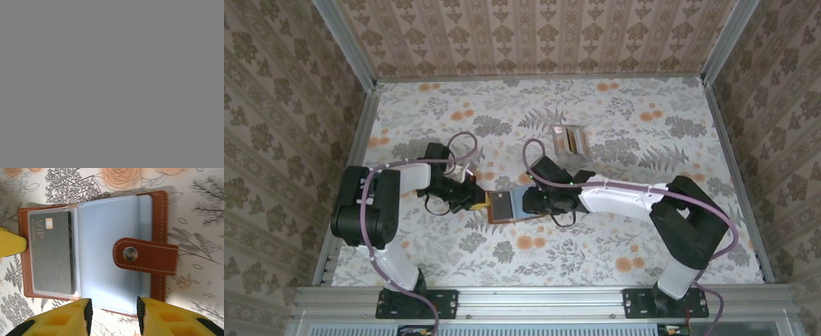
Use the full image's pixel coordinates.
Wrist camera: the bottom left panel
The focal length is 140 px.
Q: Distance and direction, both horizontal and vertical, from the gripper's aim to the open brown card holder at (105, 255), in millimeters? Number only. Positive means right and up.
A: -7, 18
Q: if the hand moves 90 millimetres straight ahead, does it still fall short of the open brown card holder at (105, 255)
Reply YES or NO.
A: NO
